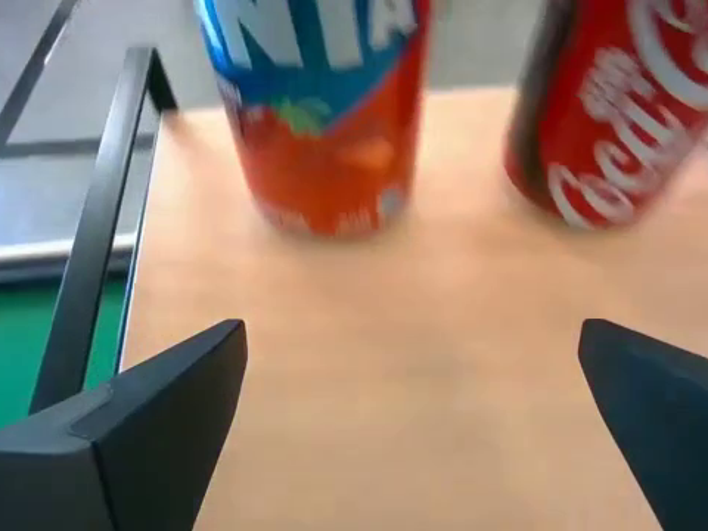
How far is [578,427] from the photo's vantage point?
0.486ft

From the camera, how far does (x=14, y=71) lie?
205.6 centimetres

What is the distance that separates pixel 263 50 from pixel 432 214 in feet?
0.35

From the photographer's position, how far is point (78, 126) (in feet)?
6.07

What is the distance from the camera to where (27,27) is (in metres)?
2.24

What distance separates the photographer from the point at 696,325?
0.17 m

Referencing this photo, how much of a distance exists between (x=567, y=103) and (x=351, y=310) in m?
0.10

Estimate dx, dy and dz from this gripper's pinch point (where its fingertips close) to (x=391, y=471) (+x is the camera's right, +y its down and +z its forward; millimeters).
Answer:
(-5, 43, 35)

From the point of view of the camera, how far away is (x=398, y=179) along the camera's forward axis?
163mm

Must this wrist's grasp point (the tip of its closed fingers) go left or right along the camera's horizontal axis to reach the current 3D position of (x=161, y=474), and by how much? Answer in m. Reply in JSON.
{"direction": "left", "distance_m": 0.046}

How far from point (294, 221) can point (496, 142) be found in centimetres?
11.0

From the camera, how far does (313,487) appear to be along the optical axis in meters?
0.14

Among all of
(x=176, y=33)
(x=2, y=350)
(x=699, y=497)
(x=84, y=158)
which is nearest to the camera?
(x=699, y=497)

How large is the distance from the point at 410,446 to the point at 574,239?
10.6 cm

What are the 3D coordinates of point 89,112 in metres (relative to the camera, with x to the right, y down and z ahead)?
(-1.015, -0.587, 1.892)

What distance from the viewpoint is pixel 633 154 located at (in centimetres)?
15.0

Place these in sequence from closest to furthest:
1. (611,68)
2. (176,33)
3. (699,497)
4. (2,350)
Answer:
1. (699,497)
2. (611,68)
3. (2,350)
4. (176,33)

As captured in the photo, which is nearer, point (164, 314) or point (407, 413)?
point (407, 413)

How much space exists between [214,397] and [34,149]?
2.08 m

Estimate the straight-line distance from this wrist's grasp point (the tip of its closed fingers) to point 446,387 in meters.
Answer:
0.06

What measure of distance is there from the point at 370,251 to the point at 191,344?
0.11 m

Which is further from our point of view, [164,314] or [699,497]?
[164,314]

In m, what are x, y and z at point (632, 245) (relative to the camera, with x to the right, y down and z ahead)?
(0.112, -0.008, 0.186)

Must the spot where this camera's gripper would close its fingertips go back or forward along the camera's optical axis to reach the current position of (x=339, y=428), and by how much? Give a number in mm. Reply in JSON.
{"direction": "forward", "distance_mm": 43}

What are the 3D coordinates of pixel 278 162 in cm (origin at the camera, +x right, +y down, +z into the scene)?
(-2.3, -3.1, 14.8)

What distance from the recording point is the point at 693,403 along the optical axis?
0.07 meters

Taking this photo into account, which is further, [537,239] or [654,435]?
[537,239]
